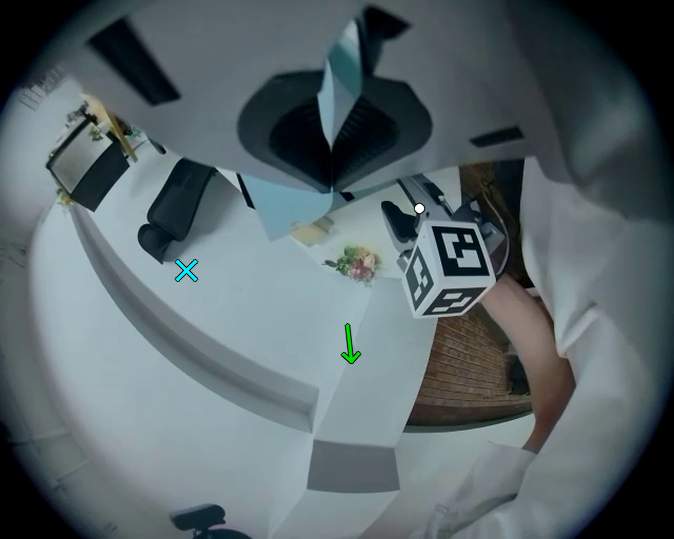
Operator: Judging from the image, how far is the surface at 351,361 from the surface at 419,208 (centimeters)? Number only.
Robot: 59.0
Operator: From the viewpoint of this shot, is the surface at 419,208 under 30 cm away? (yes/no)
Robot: yes
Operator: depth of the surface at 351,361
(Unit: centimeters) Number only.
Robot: 57.3
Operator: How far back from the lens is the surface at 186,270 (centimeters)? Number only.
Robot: 69.6
